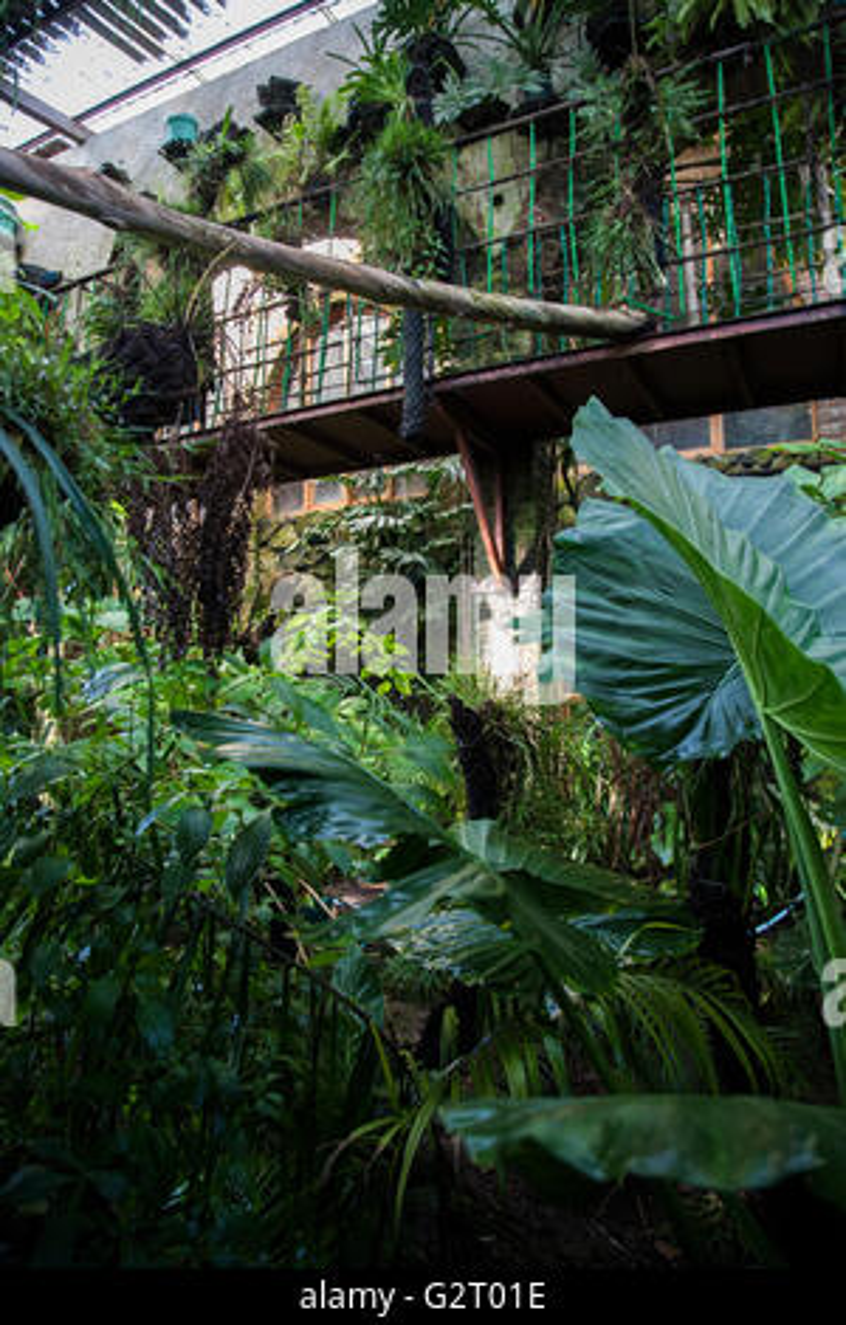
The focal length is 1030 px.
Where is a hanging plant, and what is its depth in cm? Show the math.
Location: (630, 164)
Edges: (618, 297), (638, 54)
Apparent size = √((638 - 618)² + (297 - 54)²) = 244 px
Actual size ≈ 89.1 cm
Distance from the camera = focal length · actual size / apparent size = 1030 · 89.1 / 244 = 376.1 cm
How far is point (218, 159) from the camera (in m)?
6.16
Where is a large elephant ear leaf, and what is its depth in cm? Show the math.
Location: (655, 635)
Edges: (579, 511), (712, 756)
Apparent size = √((712 - 579)² + (756 - 511)²) = 279 px
Actual size ≈ 50.0 cm
Distance from the camera = focal length · actual size / apparent size = 1030 · 50.0 / 279 = 184.6 cm
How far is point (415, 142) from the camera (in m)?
3.92
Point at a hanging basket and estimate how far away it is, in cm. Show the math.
Location: (156, 373)
Edges: (139, 322), (170, 424)
Apparent size = √((170 - 139)² + (424 - 322)²) = 107 px
Actual size ≈ 46.9 cm
Distance from the camera = focal length · actual size / apparent size = 1030 · 46.9 / 107 = 451.5 cm
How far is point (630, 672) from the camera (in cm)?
185.6
